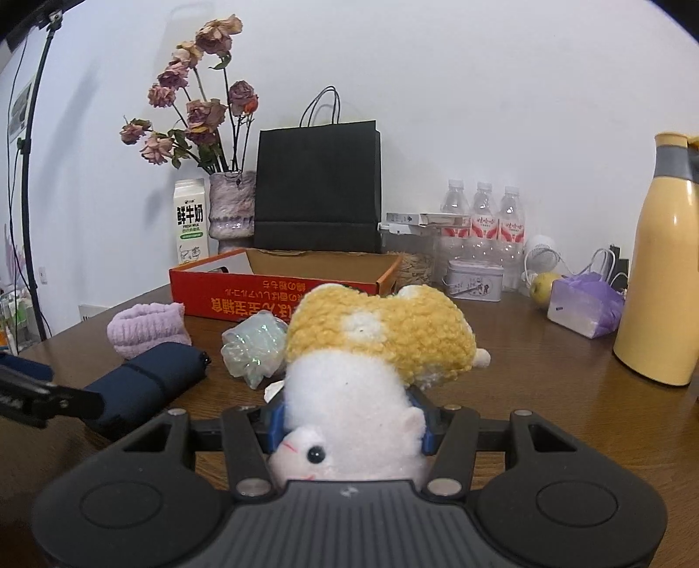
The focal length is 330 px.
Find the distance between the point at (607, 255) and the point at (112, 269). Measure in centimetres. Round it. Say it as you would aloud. One hundred forty-eight centimetres
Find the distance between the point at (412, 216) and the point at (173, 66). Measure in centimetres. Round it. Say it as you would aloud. Fifty-six centimetres
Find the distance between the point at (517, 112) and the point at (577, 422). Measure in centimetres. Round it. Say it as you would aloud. Sixty-five centimetres
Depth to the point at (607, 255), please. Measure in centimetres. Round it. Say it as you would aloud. Fifty-seven centimetres
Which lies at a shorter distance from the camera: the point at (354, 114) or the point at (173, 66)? The point at (173, 66)
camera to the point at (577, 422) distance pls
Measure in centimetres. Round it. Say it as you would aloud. Twenty-two centimetres
